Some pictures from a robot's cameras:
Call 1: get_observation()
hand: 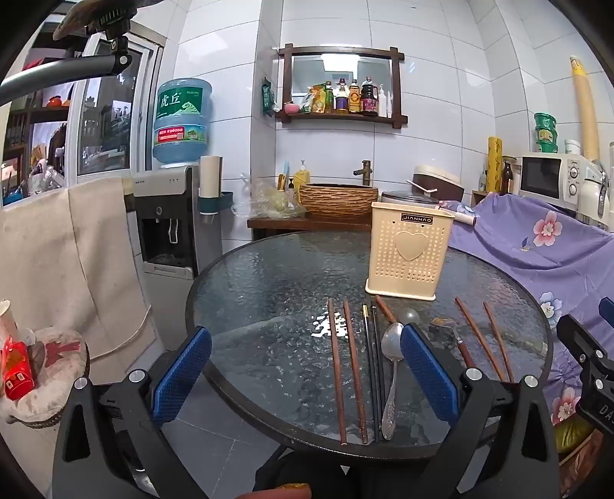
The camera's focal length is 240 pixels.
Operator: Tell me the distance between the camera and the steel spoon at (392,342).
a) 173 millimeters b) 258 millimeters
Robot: b
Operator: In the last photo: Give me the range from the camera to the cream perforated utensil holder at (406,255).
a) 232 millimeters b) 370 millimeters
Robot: b
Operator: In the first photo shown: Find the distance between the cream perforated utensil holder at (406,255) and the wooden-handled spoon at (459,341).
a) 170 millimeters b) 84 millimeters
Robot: a
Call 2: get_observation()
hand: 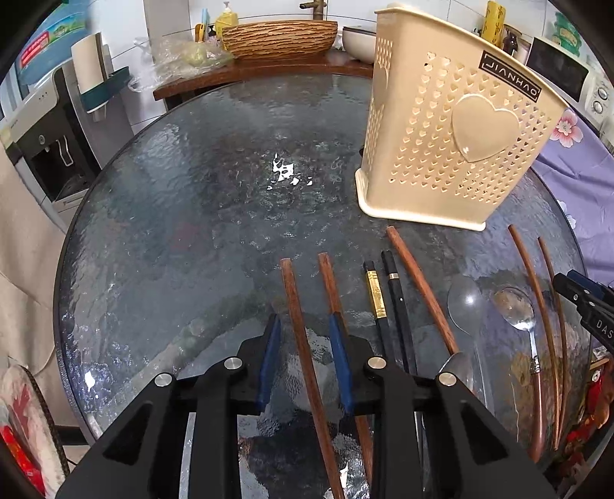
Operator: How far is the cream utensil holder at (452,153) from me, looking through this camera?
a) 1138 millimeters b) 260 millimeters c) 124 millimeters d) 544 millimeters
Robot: c
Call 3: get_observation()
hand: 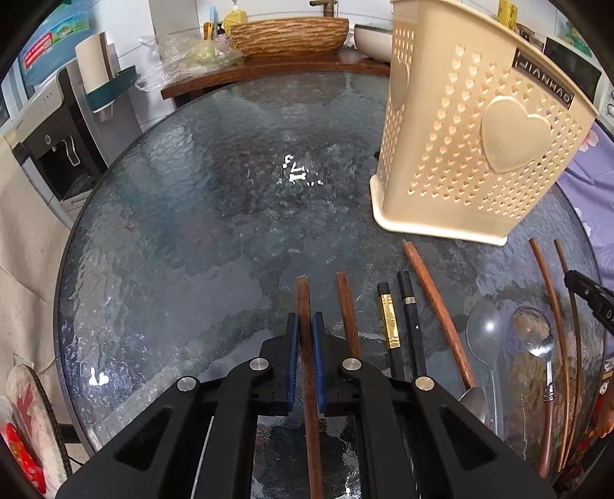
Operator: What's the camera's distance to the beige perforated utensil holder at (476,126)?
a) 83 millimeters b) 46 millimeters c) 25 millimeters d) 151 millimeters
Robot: a
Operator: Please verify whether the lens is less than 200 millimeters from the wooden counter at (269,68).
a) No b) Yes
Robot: a
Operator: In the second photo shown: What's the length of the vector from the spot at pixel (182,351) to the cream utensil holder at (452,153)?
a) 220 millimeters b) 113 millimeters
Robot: a
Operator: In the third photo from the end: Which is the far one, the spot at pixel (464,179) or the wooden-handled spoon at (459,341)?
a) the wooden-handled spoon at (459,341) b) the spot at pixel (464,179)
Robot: b
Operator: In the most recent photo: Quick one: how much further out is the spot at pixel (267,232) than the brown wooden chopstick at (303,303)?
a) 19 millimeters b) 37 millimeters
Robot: b
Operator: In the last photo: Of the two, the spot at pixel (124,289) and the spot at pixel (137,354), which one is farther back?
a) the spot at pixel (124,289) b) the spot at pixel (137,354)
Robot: a
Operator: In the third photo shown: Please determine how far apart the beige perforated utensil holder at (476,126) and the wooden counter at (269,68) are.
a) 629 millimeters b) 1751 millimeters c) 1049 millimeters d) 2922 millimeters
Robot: a
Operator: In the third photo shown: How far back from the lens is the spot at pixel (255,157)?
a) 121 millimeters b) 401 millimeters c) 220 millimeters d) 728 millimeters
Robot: c
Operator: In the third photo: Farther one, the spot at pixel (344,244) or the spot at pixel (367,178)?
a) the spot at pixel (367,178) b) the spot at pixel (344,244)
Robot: a
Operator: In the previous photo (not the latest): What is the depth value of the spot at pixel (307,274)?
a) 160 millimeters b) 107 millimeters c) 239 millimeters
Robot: a
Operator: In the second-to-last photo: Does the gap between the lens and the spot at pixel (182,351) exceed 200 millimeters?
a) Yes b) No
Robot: b
